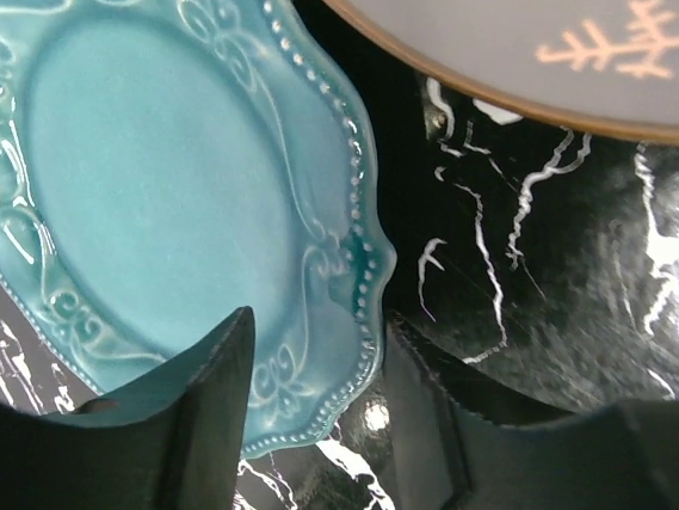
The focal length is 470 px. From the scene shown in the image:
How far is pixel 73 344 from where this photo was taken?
0.696 feet

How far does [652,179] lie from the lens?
0.352 ft

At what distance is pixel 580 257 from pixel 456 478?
0.076m

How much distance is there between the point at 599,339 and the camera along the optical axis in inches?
5.00

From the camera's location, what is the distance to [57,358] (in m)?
0.277

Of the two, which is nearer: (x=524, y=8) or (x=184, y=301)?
(x=524, y=8)

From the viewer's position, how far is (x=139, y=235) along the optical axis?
18.1cm

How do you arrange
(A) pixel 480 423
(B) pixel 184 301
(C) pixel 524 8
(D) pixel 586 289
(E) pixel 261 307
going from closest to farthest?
(A) pixel 480 423
(C) pixel 524 8
(D) pixel 586 289
(E) pixel 261 307
(B) pixel 184 301

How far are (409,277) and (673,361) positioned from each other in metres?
0.072

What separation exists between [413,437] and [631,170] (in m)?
0.079

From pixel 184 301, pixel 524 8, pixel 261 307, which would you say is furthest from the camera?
pixel 184 301

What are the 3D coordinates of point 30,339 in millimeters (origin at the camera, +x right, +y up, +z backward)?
(-194, -53, -283)

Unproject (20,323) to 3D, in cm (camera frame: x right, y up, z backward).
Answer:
(-19.8, -4.2, -28.0)

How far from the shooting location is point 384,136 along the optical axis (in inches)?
5.17

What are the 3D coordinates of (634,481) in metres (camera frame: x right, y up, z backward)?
(0.023, -0.017, -0.036)

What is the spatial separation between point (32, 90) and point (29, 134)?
2.1 cm

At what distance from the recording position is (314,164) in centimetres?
12.0

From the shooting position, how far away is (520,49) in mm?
84

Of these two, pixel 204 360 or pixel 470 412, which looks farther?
pixel 204 360

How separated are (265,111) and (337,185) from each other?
1.14 inches

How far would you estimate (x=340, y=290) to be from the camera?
0.134 metres

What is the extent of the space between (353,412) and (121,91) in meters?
0.142

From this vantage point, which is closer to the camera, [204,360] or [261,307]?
[204,360]
